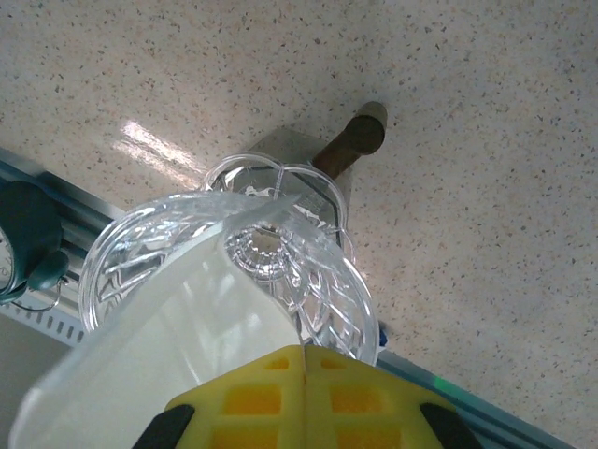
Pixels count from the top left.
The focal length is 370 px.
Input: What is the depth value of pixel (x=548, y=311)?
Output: 11.9 in.
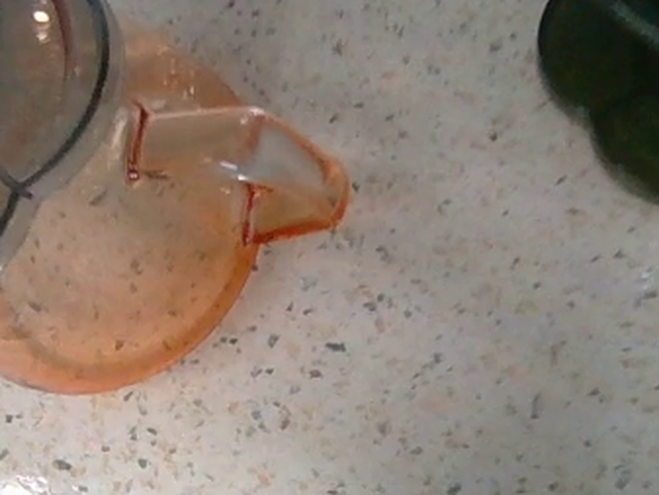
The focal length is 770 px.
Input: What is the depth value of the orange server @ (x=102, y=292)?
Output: 8.9 in.
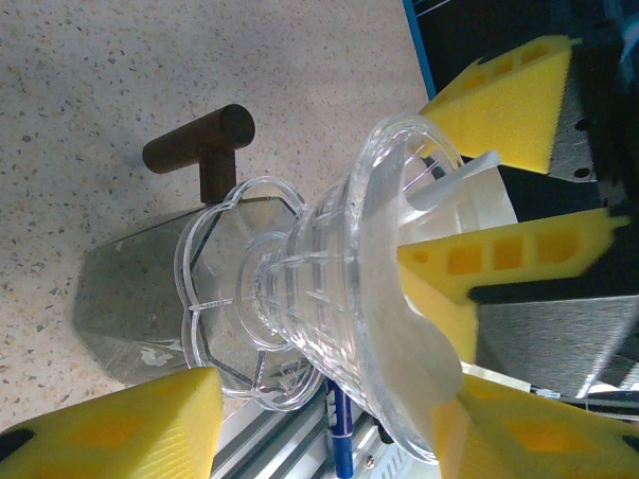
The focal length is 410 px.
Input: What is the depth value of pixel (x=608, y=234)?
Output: 3.7 in.
